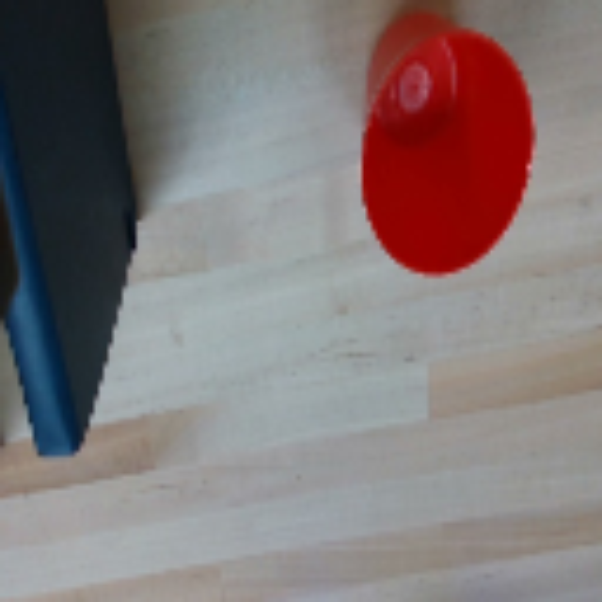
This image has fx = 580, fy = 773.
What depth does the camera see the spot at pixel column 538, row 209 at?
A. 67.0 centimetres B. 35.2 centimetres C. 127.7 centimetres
B
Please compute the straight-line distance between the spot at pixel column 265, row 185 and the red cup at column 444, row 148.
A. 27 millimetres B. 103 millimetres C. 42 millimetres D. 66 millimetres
B
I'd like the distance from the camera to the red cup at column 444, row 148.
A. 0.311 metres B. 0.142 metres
A
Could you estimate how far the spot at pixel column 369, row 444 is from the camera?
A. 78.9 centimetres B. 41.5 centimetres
B
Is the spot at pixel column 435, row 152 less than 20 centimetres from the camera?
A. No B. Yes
A
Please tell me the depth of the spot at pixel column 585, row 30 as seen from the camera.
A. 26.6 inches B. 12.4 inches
B
